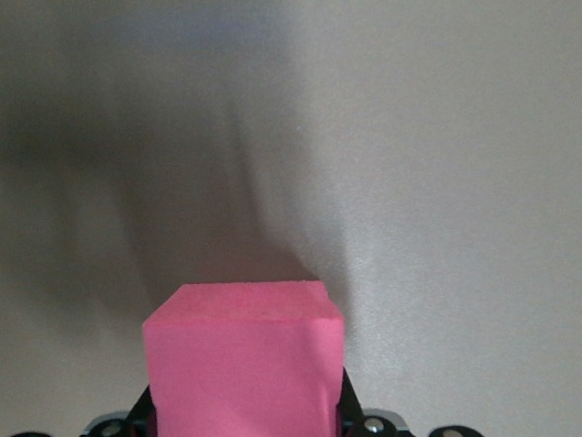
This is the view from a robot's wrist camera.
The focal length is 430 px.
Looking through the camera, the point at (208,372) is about 12 centimetres away.
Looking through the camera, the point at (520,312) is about 19 centimetres away.
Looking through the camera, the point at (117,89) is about 18 centimetres away.
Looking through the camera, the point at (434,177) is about 18 centimetres away.
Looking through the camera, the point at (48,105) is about 17 centimetres away.
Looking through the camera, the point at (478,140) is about 18 centimetres away.
